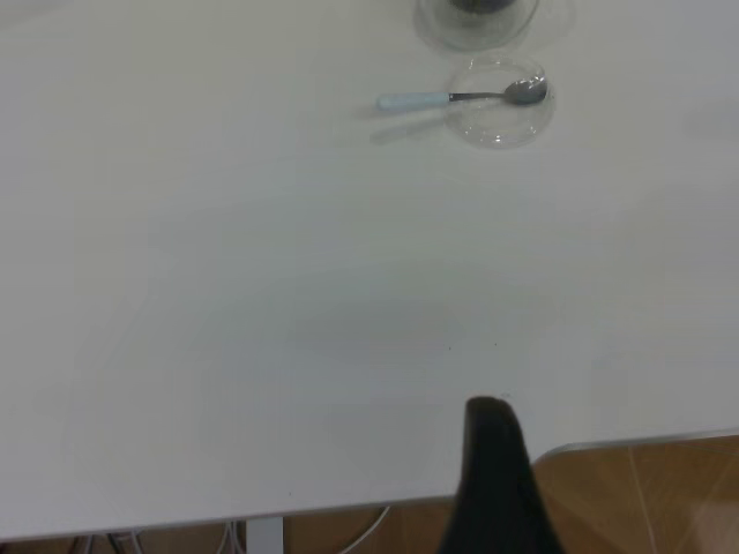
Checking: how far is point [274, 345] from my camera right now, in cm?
Point [274, 345] sits about 49.5 cm away.
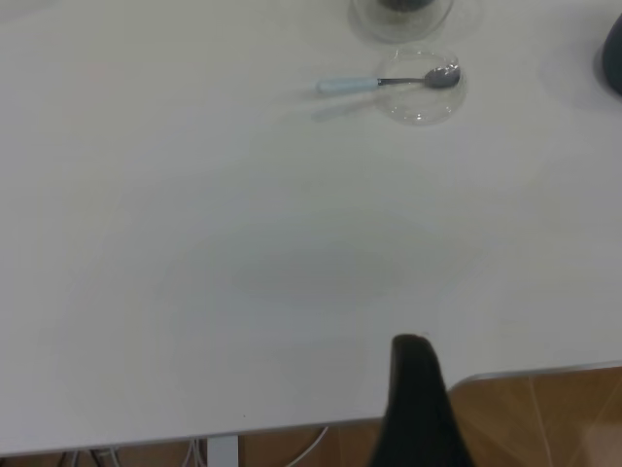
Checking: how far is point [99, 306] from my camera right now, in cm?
Point [99, 306] sits about 49.3 cm away.
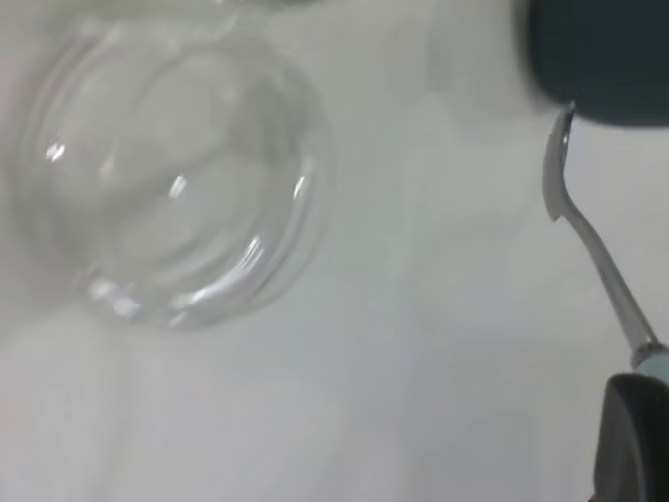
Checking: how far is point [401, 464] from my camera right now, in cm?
Point [401, 464] sits about 33.7 cm away.
